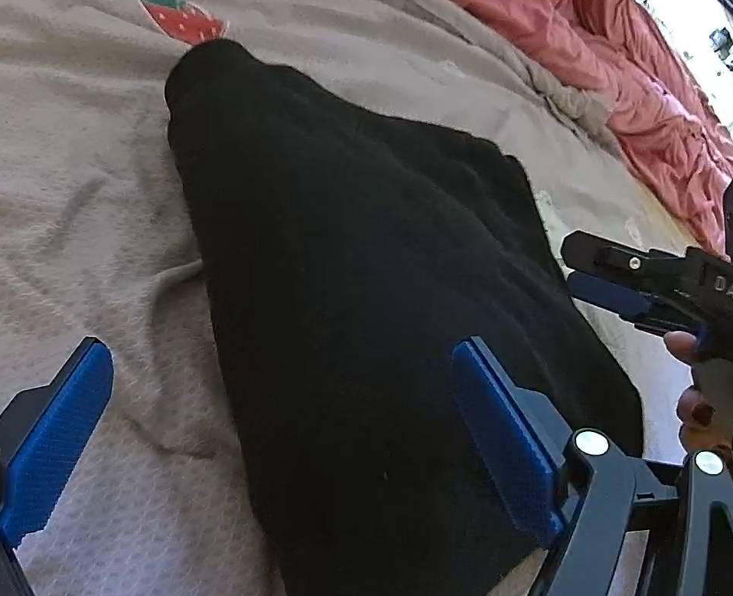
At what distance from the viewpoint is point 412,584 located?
118 millimetres

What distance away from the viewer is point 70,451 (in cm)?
7.9

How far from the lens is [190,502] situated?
142mm

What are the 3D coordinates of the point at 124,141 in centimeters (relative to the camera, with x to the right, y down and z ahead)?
(-11.6, -7.4, 19.6)

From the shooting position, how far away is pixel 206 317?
180 mm

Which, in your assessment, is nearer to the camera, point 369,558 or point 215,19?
point 369,558

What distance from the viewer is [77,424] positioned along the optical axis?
0.09 metres

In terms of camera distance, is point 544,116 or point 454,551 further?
point 544,116

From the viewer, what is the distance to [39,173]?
160mm

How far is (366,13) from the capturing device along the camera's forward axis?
14.14 inches

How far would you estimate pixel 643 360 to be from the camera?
0.35 m

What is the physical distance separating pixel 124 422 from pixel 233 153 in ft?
0.35

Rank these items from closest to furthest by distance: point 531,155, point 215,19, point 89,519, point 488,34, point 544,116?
point 89,519
point 215,19
point 531,155
point 488,34
point 544,116

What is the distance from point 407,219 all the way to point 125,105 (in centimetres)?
15.5

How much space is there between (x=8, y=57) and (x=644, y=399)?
1.559ft

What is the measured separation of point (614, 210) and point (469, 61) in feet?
0.72

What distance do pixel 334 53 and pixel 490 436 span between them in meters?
0.31

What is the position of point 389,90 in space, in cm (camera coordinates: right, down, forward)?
(2.1, -15.4, 33.0)

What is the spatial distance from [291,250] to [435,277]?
0.170 ft

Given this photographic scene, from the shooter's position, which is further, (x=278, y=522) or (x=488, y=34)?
(x=488, y=34)

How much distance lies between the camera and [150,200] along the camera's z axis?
0.19m

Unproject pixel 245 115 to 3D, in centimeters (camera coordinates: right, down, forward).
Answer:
(-4.7, -7.2, 17.1)

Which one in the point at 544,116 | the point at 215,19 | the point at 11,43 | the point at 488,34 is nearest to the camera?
the point at 11,43
